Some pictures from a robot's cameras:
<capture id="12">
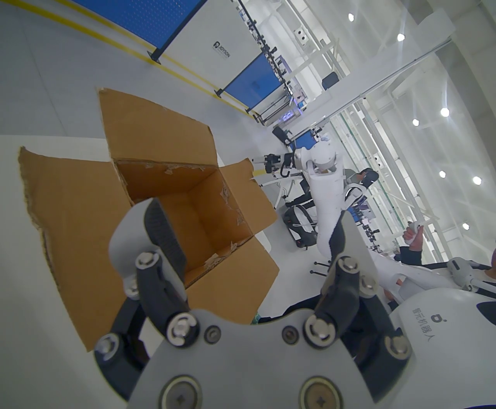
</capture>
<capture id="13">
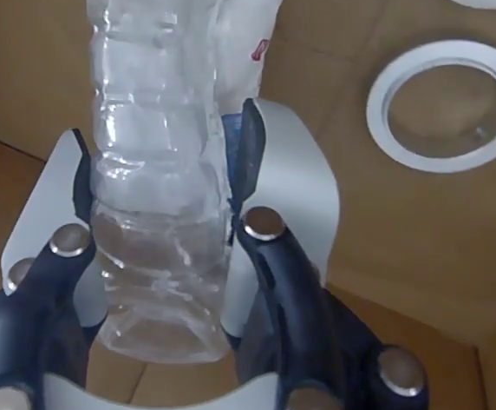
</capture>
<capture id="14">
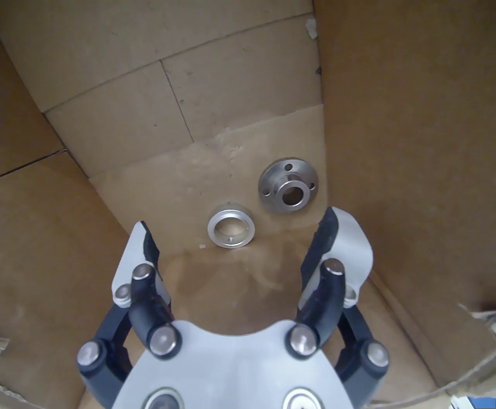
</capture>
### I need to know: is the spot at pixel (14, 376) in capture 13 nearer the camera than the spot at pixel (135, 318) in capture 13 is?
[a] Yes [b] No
a

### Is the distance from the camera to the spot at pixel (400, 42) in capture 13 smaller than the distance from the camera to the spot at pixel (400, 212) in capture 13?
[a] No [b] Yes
b

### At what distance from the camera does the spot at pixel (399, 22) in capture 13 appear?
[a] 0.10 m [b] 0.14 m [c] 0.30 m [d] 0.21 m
b

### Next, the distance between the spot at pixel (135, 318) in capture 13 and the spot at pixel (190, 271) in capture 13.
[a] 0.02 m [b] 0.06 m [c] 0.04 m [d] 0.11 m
a

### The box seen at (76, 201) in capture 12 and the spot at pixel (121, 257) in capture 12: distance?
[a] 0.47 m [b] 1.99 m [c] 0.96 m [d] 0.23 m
d

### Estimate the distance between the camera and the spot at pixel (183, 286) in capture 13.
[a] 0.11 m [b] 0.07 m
a

